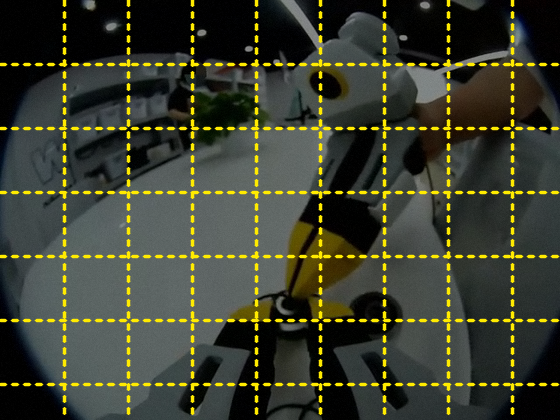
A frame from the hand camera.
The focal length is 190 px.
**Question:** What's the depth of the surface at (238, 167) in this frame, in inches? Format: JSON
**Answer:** {"estimate_in": 21.1}

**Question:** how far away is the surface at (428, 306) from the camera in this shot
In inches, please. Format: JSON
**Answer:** {"estimate_in": 4.3}

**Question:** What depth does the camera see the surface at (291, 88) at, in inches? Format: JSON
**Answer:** {"estimate_in": 159.8}

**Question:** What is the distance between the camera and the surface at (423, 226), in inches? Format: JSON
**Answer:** {"estimate_in": 8.0}

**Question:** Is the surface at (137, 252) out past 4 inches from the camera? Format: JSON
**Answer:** {"estimate": true}

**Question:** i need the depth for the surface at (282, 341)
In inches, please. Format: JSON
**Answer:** {"estimate_in": 4.4}

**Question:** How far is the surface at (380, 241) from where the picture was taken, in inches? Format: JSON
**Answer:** {"estimate_in": 7.6}

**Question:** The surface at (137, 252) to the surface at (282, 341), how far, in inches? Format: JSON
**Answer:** {"estimate_in": 9.8}

